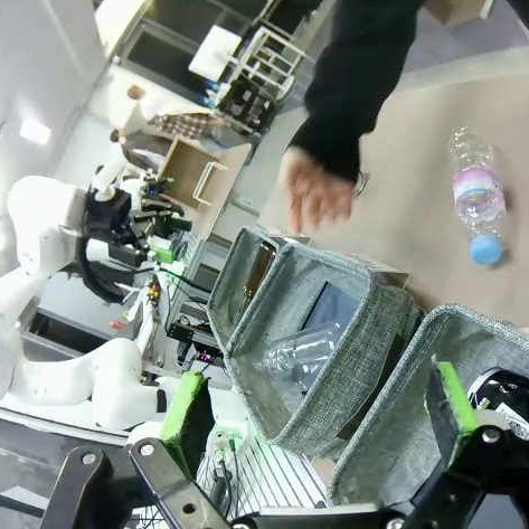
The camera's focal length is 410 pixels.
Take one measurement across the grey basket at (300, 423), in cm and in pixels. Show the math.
Actual span ≈ 22.7 cm
Edges: (261, 434), (361, 265)
Span in the image = √((361 − 261)² + (434 − 265)²) = 196 px
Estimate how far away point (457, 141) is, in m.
0.44
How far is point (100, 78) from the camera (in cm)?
440.7
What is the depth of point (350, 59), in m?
0.44
